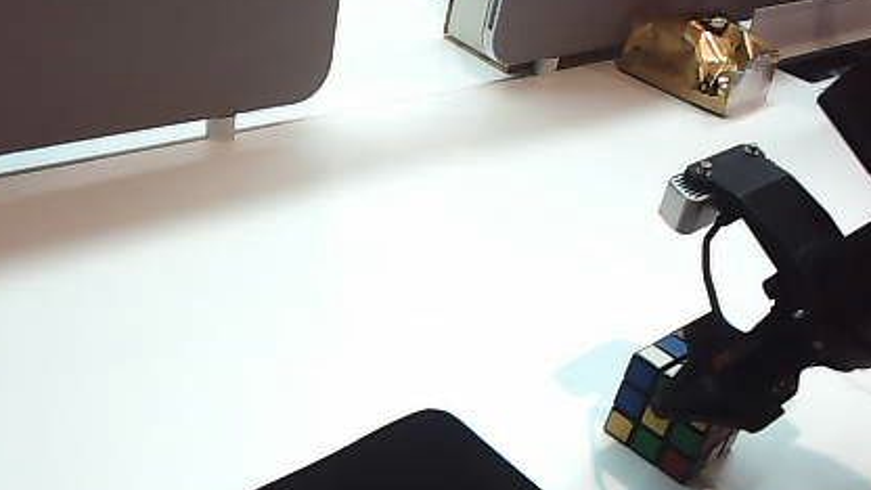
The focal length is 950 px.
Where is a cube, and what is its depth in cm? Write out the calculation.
Location: (677, 447)
Endpoints: (632, 358), (695, 476)
Apparent size = √((695 - 632)² + (476 - 358)²) = 134 px
Physical size ≈ 7.5 cm
Depth = focal length · physical size / apparent size = 950 · 7.5 / 134 = 53.2 cm
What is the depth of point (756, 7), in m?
1.184
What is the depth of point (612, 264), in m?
0.728
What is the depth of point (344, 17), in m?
1.056
